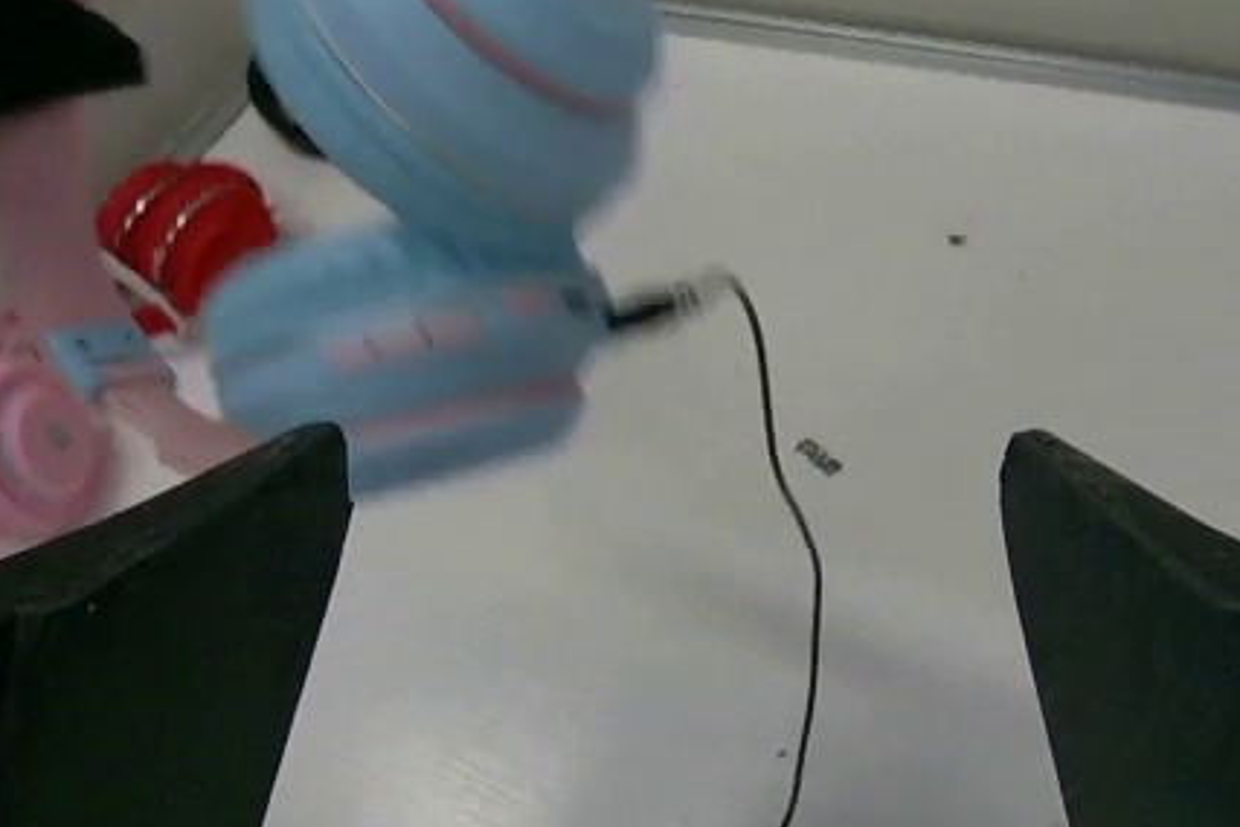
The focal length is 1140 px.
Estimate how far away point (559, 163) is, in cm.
23.7
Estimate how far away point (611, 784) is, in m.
0.515
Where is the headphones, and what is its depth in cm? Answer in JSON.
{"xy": [451, 27], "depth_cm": 22.2}
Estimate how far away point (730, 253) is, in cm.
69.1
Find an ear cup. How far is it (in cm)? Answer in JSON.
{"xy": [439, 352], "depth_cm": 23.7}
